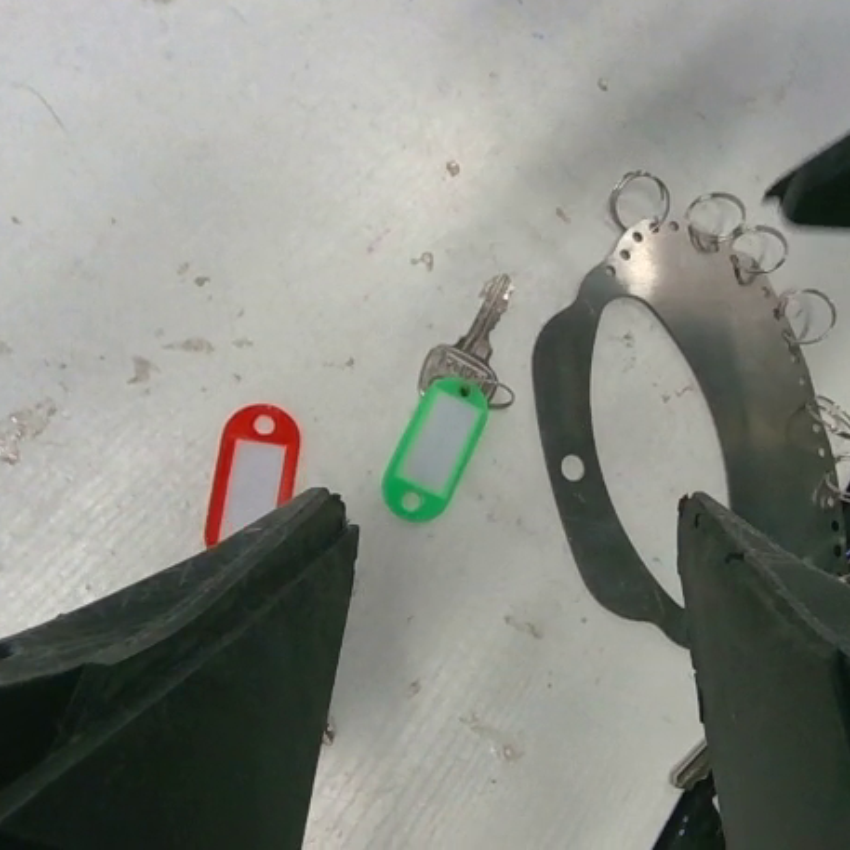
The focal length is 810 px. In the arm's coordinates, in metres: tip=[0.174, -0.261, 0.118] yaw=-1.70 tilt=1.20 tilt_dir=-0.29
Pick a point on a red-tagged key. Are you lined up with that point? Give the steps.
Red-tagged key: pixel (259, 445)
Where the gripper would land if lowered vertically: (387, 557)
Gap right in the picture ≈ -0.041 m
Gap up in the picture ≈ 0.031 m
Picture right, in the arm's axes = (cos(yaw), sin(yaw)) = (cos(-1.70), sin(-1.70)) = (-0.129, -0.992)
Picture up, in the arm's axes = (-sin(yaw), cos(yaw)) = (0.992, -0.129)
Move = gap right · picture right + gap up · picture up = -0.041 · (-0.129, -0.992) + 0.031 · (0.992, -0.129) = (0.036, 0.037) m
Goal = tip + move = (0.174, -0.261) + (0.036, 0.037) = (0.210, -0.224) m
Length of the move = √(0.036² + 0.037²) = 0.052 m
Lined up (within 0.02 m)? 0.052 ≥ 0.02, so no
